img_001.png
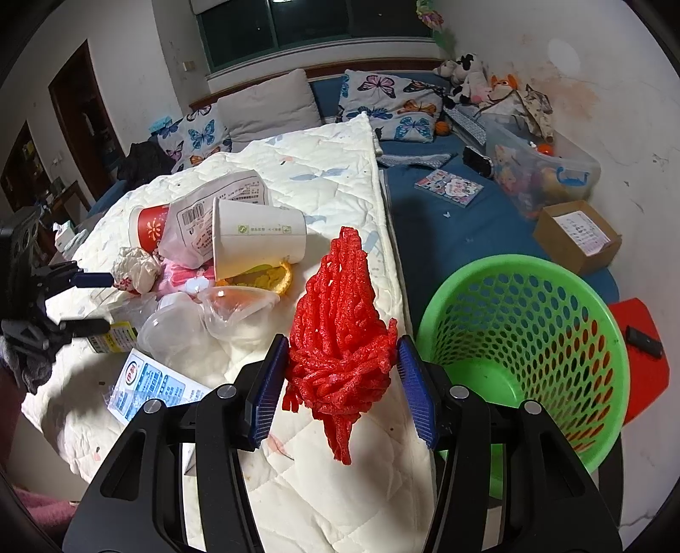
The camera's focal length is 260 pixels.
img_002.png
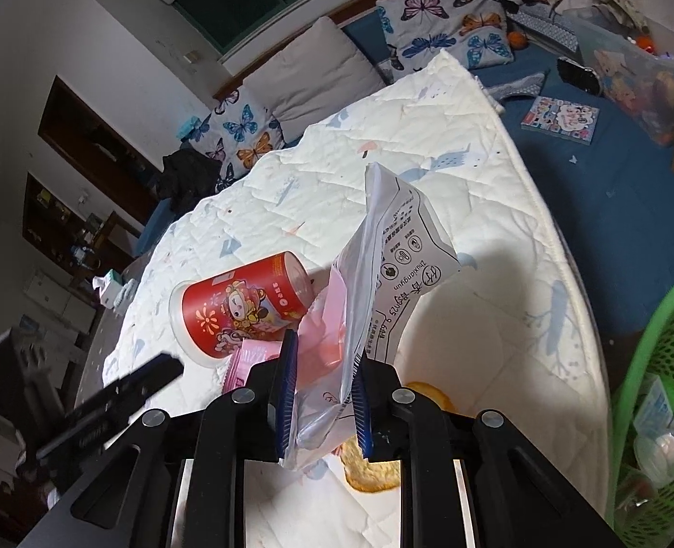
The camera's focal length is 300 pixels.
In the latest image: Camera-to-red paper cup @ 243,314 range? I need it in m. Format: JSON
{"result_m": 0.227}

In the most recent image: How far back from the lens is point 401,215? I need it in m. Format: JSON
{"result_m": 0.128}

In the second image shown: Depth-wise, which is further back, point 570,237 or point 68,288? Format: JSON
{"result": "point 68,288"}

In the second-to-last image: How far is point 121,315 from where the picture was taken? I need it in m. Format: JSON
{"result_m": 0.179}

